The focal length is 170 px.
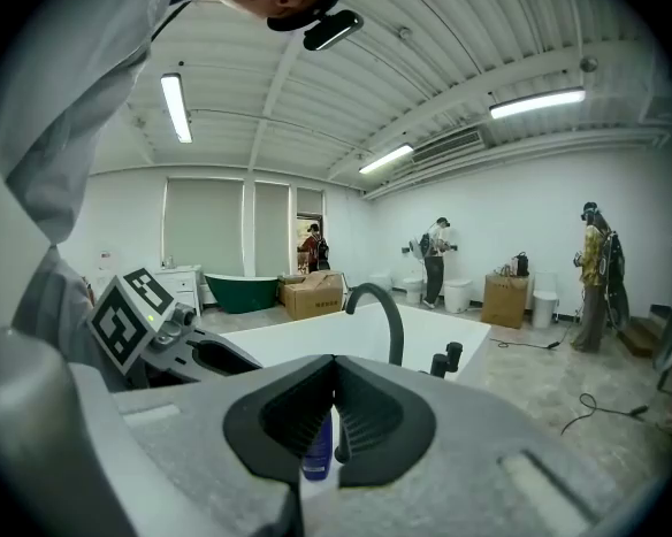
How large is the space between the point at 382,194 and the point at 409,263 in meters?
1.97

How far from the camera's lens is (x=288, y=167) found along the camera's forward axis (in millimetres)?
3259

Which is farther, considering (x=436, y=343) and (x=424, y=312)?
(x=424, y=312)

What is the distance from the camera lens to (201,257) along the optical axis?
9.585 ft

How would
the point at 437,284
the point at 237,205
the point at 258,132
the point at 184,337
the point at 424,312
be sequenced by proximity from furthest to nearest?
the point at 237,205, the point at 437,284, the point at 258,132, the point at 424,312, the point at 184,337

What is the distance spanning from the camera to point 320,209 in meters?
4.14

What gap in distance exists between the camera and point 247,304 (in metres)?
2.68

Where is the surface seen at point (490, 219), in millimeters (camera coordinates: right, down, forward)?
(2618, -848, 2323)

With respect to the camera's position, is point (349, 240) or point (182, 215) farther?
point (349, 240)

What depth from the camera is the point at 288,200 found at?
3.73 metres

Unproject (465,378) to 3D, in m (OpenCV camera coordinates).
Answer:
(0.466, 0.396, 0.476)

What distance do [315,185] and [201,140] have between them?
2543 millimetres

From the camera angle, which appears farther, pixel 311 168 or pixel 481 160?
pixel 311 168

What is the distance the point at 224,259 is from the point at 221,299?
104.3 centimetres

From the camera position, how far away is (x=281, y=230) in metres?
3.73

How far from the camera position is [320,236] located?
3.80 metres

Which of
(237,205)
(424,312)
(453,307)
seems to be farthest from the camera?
(237,205)

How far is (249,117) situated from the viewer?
1.64m

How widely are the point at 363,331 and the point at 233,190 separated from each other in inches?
144.23

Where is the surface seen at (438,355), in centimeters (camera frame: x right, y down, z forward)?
(26.7, 22.6, 38.4)

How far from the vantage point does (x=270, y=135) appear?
2.30 m

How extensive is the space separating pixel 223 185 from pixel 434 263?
4270mm

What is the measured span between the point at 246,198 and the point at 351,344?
349.5 centimetres
